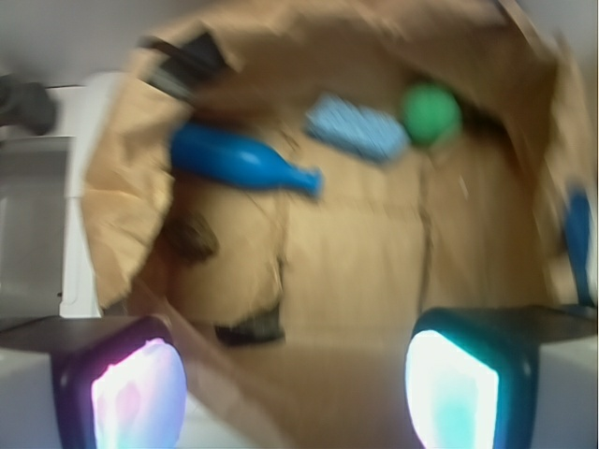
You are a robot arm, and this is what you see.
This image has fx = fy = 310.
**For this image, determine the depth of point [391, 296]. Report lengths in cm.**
22.6 cm

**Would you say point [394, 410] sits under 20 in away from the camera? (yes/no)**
Yes

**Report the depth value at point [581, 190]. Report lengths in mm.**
135 mm

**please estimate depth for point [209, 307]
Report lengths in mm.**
225 mm

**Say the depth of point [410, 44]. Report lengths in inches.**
7.3 in

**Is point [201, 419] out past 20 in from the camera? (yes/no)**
No

